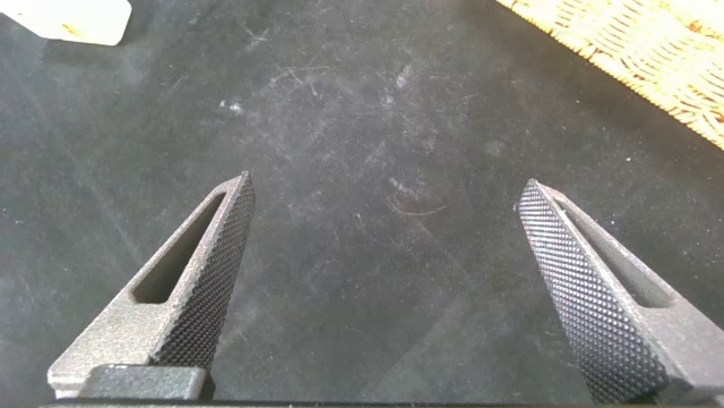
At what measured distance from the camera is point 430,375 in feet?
0.709

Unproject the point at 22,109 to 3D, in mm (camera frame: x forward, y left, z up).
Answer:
(316, 294, 85)

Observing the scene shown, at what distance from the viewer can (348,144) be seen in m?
0.256

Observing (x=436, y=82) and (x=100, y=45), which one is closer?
(x=436, y=82)

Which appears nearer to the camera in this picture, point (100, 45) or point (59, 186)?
point (59, 186)

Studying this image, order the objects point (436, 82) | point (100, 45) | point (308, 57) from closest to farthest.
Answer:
point (436, 82), point (308, 57), point (100, 45)

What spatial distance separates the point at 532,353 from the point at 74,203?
0.345 metres

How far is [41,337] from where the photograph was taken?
269 mm

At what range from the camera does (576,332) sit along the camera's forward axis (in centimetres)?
9.3

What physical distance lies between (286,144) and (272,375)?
0.509 feet

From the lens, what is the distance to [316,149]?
259 millimetres

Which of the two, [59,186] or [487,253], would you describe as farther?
[59,186]

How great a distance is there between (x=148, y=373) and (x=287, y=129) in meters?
0.215

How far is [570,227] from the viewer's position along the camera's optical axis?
0.098m

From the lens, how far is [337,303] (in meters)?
0.235

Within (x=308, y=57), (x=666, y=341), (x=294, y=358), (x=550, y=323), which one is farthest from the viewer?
(x=308, y=57)

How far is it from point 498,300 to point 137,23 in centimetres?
36.2

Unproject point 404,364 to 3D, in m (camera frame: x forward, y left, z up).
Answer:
(0.220, -0.027, -0.094)

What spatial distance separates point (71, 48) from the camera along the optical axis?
1.050 feet

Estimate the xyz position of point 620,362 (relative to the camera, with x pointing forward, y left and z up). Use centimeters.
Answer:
(7.7, -5.5, -3.3)

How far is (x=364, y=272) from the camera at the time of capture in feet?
0.775

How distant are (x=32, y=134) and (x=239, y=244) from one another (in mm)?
312

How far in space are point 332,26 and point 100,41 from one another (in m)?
0.202
